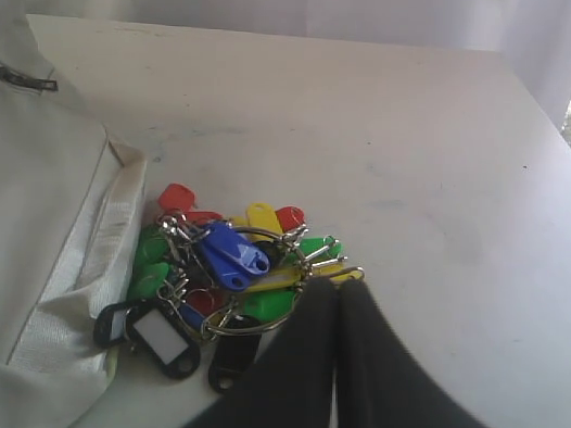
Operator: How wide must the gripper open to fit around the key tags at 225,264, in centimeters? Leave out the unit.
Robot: 3.9
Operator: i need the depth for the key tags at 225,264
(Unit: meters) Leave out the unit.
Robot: 0.334
